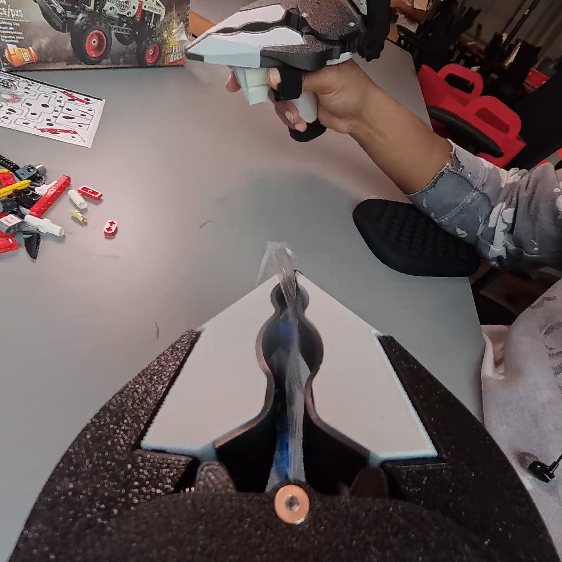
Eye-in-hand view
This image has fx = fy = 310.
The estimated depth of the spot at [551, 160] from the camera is 38 in.
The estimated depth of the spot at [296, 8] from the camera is 12 in.
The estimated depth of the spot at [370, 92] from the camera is 14 in.
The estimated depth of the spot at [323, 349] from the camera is 3 in.
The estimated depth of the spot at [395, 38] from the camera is 90 in.
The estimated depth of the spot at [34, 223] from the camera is 9 in.
